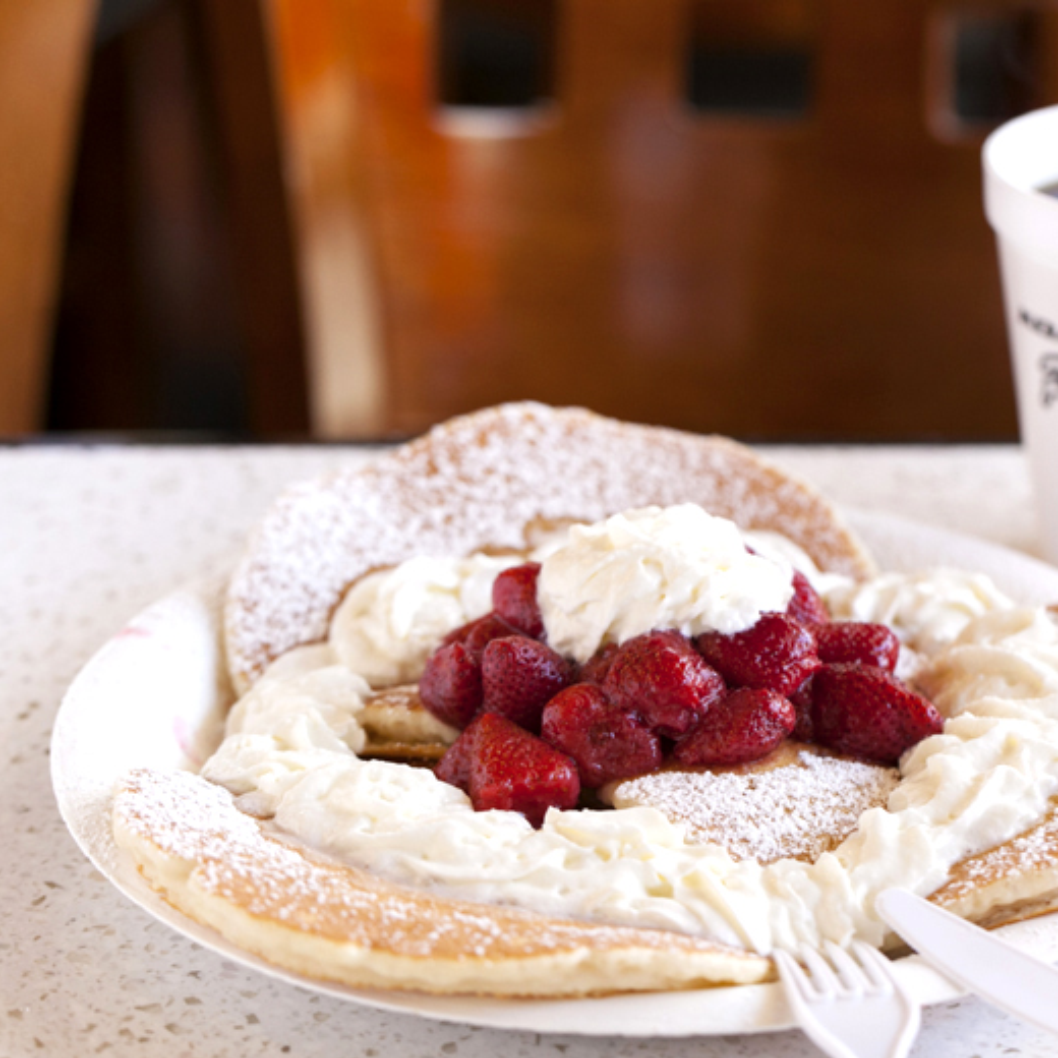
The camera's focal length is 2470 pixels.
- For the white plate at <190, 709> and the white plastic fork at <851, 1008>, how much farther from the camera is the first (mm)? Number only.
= 105
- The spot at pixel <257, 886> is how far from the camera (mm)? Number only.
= 463
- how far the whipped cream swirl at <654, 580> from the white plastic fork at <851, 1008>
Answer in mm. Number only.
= 114
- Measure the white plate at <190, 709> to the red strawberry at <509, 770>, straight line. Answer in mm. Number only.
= 90
